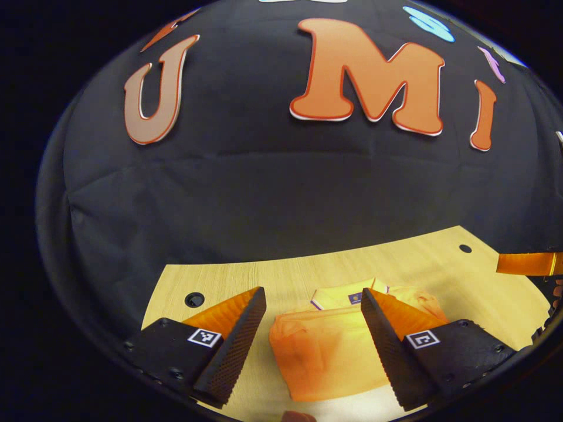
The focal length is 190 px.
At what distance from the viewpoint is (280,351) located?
0.835 feet

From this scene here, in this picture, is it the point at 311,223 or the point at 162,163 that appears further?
the point at 311,223

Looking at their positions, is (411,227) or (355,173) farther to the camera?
(411,227)

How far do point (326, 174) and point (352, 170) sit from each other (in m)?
0.057

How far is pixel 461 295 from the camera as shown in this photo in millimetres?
250

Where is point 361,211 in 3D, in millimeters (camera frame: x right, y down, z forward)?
(193, 2, 426)

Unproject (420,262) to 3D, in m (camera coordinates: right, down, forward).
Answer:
(0.388, 0.171, 0.408)

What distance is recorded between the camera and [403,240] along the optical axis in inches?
19.99

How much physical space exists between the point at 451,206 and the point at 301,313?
584 mm

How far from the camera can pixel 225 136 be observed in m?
0.311

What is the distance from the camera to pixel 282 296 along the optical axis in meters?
0.397

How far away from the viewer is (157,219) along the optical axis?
0.399 metres

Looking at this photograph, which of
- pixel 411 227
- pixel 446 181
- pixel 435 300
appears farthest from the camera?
pixel 411 227

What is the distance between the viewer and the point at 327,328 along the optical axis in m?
0.285

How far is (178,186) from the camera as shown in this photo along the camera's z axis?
35.3 centimetres

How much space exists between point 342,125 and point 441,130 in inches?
10.27

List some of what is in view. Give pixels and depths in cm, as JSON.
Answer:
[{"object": "orange polo shirt", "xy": [326, 346], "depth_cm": 24.8}, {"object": "wooden table", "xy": [303, 275], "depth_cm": 45.3}]

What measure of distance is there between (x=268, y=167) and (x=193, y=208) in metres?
0.200
